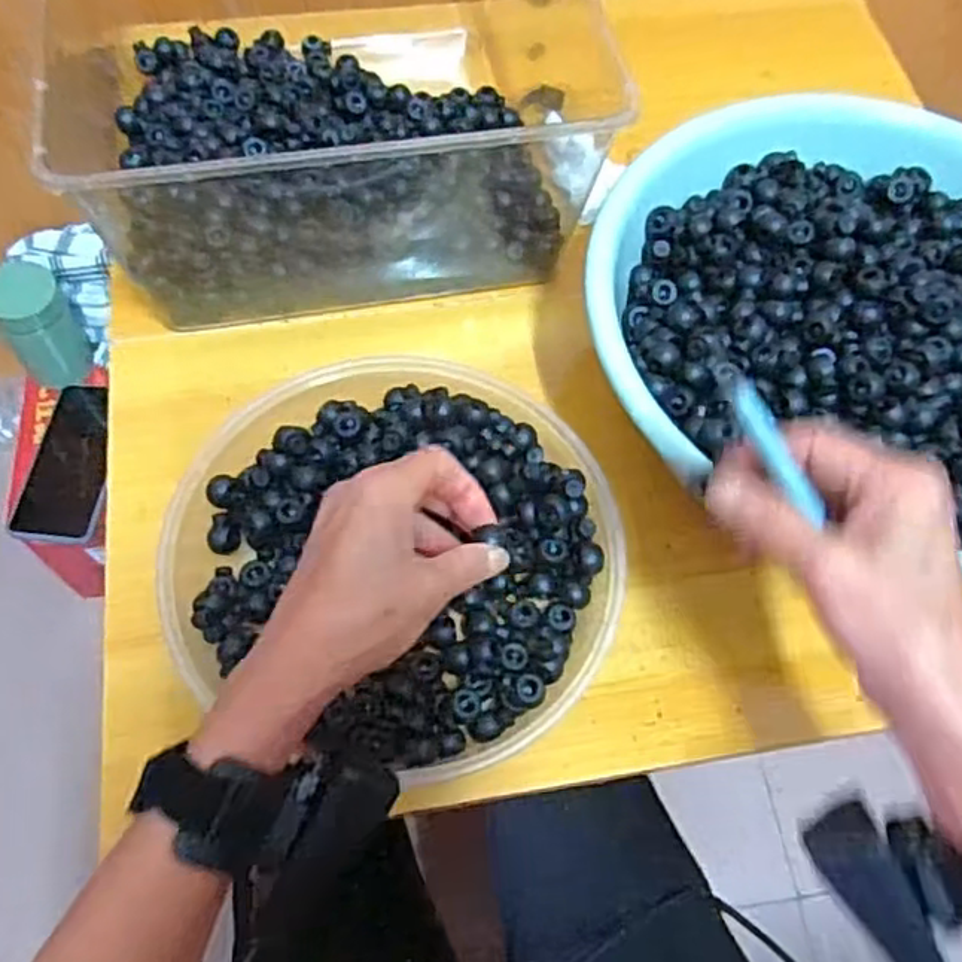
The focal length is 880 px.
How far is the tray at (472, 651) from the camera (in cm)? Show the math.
Endpoints: (157, 572), (626, 572)
Real size ~ 24.8 cm
Size in the image = 626 - 157 = 469 px
Distance from the camera = focal length * real size / size in the image = 880 * 24.8 / 469 = 46.5 cm
